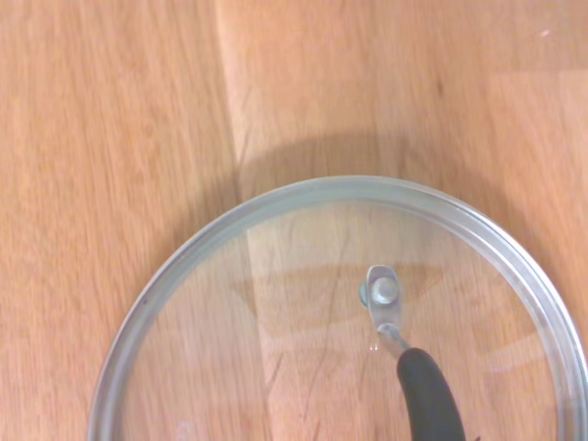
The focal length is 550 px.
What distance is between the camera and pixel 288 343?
20.8 cm

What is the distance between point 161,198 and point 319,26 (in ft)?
0.306

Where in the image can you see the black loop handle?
(424,387)

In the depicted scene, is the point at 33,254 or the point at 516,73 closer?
the point at 33,254

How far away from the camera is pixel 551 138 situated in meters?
0.238

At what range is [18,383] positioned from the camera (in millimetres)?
185

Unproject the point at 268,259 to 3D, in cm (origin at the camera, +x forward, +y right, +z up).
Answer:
(20.9, -1.3, -1.4)

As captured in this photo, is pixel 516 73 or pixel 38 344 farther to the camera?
pixel 516 73

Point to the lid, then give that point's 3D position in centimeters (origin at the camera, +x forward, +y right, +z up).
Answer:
[303,304], at (21.0, 0.1, -3.1)

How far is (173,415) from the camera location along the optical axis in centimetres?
19.7

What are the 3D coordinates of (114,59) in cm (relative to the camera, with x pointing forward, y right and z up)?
(20.3, -6.9, 6.0)

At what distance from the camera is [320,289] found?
21.2cm

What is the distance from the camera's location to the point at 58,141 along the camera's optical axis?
0.196 metres

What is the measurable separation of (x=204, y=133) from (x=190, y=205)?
28 millimetres

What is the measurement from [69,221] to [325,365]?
10.7 centimetres

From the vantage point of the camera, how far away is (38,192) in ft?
0.633

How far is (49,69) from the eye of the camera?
0.198 m

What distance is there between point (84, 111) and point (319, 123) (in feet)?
0.285
